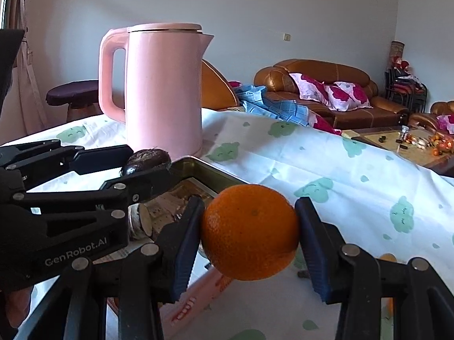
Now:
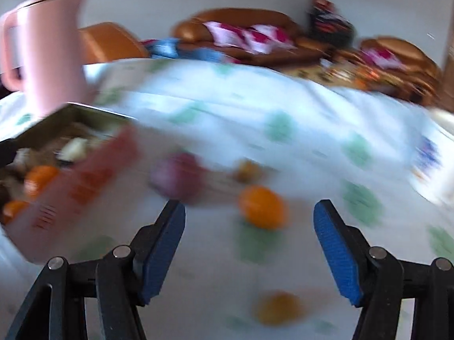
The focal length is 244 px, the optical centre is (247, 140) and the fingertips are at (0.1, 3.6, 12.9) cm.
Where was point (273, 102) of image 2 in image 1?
[397, 189]
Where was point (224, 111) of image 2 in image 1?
[352, 193]
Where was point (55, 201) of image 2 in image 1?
[199, 291]
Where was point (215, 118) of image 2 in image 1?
[344, 199]
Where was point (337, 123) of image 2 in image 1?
[449, 213]
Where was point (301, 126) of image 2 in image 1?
[419, 215]
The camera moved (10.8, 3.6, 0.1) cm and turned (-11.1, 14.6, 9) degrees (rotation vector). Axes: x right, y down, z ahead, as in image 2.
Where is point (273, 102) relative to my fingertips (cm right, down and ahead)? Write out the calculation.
Match in image 1: (397, 189)
Lens distortion: too large to triangulate
Depth by eye ≈ 37.5 cm
Right of the camera = (x − centre x) × depth / focal length = (273 − 247) × 37.5 / 244 = 4.0 cm
Down from the camera = (y − centre y) × depth / focal length = (102 − 140) × 37.5 / 244 = -5.8 cm
Offset = (right, down, depth) − fingertips = (4.0, -5.8, 37.5) − (0.1, 3.6, 12.9) = (3.9, -9.4, 24.6) cm
If I closed now, would that point be between the fingertips? no
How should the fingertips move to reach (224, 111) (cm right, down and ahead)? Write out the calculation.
Match in image 1: (352, 193)
Lens distortion: too large to triangulate
Depth by eye ≈ 37.8 cm
Right of the camera = (x − centre x) × depth / focal length = (224 − 247) × 37.8 / 244 = -3.6 cm
Down from the camera = (y − centre y) × depth / focal length = (111 − 140) × 37.8 / 244 = -4.5 cm
Offset = (right, down, depth) − fingertips = (-3.6, -4.5, 37.8) − (0.1, 3.6, 12.9) = (-3.7, -8.1, 24.9) cm
If I closed now, would that point be between the fingertips? no
